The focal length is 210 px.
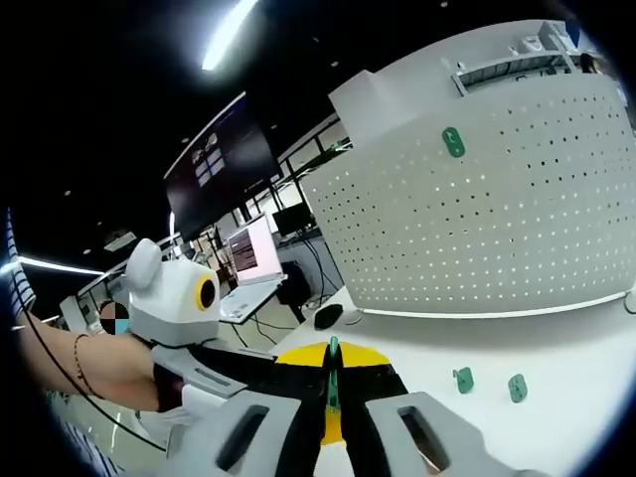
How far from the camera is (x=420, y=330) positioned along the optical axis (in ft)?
1.23

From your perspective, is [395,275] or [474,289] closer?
[474,289]

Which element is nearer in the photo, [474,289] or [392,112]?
[474,289]

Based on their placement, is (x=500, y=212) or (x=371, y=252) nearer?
(x=500, y=212)

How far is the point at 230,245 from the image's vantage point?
0.91 metres

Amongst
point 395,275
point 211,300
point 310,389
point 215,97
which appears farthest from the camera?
point 215,97

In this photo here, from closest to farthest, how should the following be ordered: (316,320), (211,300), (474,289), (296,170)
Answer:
1. (211,300)
2. (474,289)
3. (316,320)
4. (296,170)

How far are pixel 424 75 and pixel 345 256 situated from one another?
280.9 cm

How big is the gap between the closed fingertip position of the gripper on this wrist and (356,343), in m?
0.35

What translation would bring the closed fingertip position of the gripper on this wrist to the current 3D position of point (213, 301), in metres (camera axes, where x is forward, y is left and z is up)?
(0.020, 0.107, 0.009)

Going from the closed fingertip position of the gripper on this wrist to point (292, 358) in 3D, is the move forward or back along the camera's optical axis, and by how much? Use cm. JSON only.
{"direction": "back", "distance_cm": 4.5}

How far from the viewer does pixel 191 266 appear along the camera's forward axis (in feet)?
0.42

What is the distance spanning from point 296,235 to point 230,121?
2556 mm

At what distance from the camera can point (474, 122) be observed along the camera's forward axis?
204 mm

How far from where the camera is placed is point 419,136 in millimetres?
269

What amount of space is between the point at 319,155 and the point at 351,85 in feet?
6.04

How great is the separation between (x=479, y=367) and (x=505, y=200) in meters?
0.25

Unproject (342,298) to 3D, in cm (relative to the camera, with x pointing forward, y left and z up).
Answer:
(66.9, -3.7, -17.6)

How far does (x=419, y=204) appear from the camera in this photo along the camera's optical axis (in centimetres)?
32.1

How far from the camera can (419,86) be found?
1951mm

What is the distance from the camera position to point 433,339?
13.20 inches

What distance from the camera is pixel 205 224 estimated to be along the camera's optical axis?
28.80 inches

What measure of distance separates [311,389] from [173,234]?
19.926 ft

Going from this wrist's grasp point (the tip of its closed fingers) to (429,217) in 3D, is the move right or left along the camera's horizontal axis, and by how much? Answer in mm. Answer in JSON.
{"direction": "right", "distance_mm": 151}

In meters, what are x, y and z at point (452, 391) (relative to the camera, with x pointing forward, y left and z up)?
(0.212, -0.177, -0.213)

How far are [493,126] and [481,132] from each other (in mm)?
22

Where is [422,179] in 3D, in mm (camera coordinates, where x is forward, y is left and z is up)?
(299, -145, 103)
